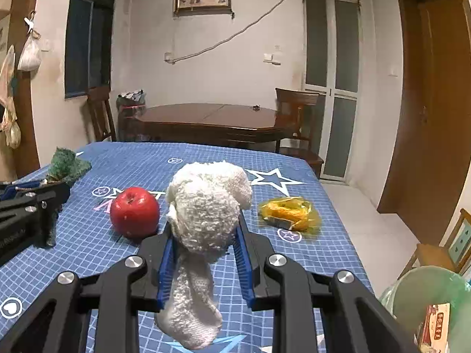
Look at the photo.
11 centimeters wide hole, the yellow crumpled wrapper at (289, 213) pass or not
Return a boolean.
true
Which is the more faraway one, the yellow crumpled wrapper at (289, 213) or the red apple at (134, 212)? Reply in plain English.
Of the yellow crumpled wrapper at (289, 213) and the red apple at (134, 212), the more remote from the camera is the yellow crumpled wrapper.
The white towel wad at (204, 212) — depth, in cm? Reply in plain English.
In this image, the depth of the white towel wad at (204, 212) is roughly 10.4 centimeters.
